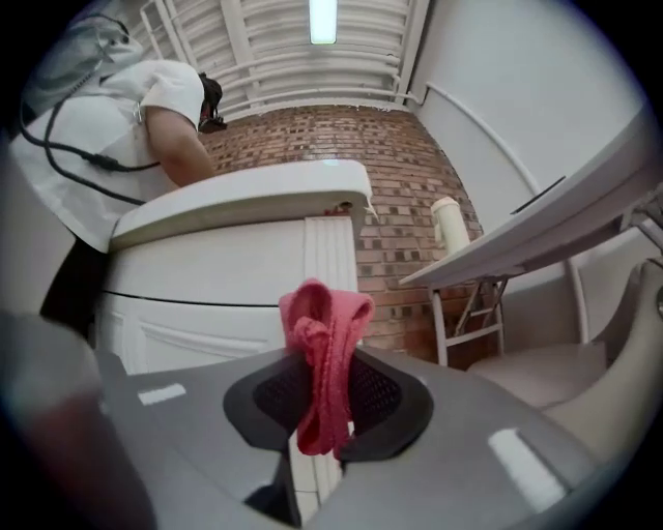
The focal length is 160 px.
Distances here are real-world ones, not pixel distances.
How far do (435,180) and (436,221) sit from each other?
2.299 ft

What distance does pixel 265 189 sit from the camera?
0.455 ft

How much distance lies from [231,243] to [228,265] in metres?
0.03

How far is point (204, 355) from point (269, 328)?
0.295 feet

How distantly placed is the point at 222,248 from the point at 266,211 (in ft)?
0.23

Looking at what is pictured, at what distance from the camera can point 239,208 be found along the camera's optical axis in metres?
0.15

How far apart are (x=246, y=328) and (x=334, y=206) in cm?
15.1

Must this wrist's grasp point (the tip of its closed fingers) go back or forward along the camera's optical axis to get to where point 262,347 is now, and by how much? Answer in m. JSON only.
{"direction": "forward", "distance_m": 0.022}

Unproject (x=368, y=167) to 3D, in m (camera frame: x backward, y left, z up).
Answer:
(-0.846, -0.214, 0.588)

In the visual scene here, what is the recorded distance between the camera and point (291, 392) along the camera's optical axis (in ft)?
0.24

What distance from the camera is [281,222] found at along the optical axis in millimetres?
168

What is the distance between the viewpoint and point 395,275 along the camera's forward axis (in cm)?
64.2

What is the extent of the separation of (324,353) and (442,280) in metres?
0.50

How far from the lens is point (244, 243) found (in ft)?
0.53

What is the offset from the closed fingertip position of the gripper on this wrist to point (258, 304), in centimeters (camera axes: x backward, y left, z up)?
(-3.5, 6.6, 1.3)

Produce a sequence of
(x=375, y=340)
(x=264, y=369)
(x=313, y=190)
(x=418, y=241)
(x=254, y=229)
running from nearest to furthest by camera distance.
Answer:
1. (x=264, y=369)
2. (x=313, y=190)
3. (x=254, y=229)
4. (x=375, y=340)
5. (x=418, y=241)

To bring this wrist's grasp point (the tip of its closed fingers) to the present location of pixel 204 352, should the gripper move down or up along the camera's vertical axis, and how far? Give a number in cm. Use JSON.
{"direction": "down", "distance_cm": 4.3}

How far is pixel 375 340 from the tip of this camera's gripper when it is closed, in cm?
54.5

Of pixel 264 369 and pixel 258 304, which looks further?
pixel 258 304

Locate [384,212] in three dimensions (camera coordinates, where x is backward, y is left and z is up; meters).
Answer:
(-0.740, -0.260, 0.258)

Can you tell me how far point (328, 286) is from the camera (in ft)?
0.47

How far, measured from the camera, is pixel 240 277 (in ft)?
0.49

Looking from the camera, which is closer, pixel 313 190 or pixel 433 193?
pixel 313 190

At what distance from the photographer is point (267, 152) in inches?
35.26

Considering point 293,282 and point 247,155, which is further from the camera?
point 247,155

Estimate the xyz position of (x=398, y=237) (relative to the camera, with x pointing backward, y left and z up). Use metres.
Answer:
(-0.699, -0.308, 0.125)

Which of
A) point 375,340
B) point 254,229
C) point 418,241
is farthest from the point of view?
point 418,241
